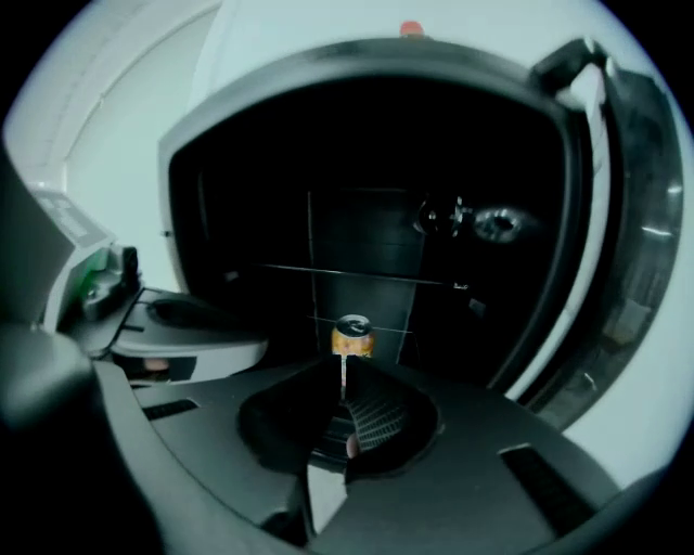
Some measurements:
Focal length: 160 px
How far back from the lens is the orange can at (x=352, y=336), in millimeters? About 217 millimeters.
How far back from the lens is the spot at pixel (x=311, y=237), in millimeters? About 401 millimeters.
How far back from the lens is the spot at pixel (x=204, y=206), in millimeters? About 150 millimeters.
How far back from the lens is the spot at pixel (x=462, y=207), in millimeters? About 114 millimeters.
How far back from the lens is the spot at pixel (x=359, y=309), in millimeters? About 435 millimeters.
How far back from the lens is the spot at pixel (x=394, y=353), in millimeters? About 454 millimeters.
